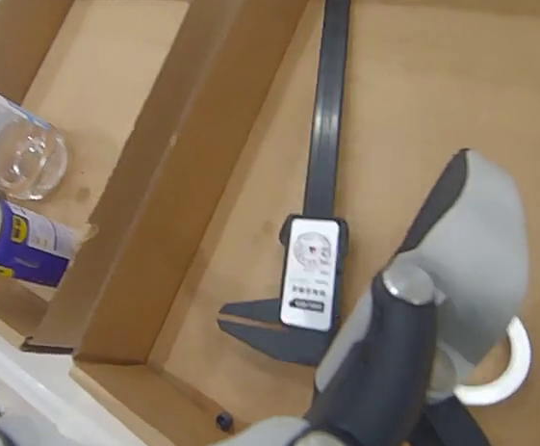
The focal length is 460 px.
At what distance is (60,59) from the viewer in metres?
0.400

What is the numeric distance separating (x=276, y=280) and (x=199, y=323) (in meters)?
0.053

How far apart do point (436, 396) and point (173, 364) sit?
0.216m

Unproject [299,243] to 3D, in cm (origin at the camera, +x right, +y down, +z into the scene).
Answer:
(1.5, 1.0, 25.7)

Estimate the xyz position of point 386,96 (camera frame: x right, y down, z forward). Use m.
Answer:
(0.069, -0.075, 0.289)

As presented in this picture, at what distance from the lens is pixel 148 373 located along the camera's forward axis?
0.278 meters

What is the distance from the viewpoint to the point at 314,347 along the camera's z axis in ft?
0.806

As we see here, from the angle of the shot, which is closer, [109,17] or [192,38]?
[192,38]

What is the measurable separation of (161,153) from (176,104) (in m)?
0.034

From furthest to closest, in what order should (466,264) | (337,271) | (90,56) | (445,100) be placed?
1. (90,56)
2. (445,100)
3. (337,271)
4. (466,264)

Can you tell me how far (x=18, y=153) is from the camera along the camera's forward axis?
0.303 metres

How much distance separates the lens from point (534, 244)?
248 millimetres

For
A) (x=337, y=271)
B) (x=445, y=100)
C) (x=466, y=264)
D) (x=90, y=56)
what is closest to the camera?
(x=466, y=264)

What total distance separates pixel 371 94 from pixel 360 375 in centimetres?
23.8

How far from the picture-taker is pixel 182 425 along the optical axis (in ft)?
0.756

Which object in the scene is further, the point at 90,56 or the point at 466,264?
the point at 90,56

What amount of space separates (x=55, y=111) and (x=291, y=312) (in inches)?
10.98

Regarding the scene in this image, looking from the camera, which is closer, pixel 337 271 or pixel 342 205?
pixel 337 271

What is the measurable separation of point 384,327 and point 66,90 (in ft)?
1.257

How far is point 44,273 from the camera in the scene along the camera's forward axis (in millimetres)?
280

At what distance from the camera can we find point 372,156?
0.282 m

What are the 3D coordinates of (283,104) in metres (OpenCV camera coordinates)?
(0.010, -0.078, 0.310)

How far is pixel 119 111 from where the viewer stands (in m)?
0.354
